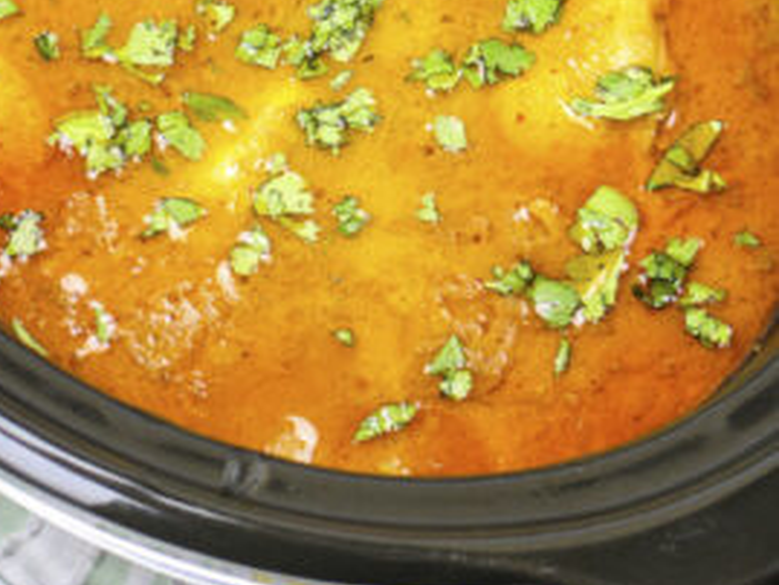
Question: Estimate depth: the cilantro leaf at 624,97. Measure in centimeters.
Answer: 51.8 centimetres

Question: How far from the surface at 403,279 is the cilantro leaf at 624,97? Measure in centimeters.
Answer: 6.5 centimetres

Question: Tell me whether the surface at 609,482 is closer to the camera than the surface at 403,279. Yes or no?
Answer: yes

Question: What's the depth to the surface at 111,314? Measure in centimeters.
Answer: 49.4 centimetres

